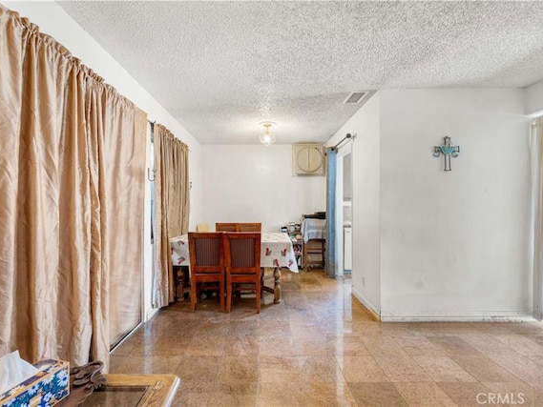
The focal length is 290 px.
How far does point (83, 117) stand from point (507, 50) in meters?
3.17

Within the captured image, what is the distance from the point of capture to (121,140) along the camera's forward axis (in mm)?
2317

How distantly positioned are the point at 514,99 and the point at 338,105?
5.90 feet

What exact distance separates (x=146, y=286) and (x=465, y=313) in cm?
336

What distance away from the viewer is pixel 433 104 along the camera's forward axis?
3.13 m

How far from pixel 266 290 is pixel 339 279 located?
5.11ft

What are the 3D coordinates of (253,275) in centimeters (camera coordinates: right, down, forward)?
(-21, 81, 322)

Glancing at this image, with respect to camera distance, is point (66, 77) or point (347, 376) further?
point (347, 376)

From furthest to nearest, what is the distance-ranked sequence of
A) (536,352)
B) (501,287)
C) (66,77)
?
(501,287) > (536,352) > (66,77)

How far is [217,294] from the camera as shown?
3969 millimetres

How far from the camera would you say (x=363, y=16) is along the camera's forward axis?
1864 mm

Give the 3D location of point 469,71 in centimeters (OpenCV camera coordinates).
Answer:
(181, -121, 271)

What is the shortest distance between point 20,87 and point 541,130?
4250 mm

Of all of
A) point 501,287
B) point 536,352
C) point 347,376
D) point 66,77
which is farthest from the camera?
point 501,287

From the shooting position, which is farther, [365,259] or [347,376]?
[365,259]

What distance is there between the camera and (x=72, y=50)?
1.83 metres

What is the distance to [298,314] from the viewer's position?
323 centimetres

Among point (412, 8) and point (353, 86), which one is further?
point (353, 86)

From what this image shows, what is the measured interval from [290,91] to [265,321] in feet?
8.04

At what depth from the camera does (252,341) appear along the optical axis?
2540 millimetres

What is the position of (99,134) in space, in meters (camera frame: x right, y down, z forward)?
(-1.18, -0.47, 1.93)

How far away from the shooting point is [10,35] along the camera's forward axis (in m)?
1.27

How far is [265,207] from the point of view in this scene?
19.2 feet
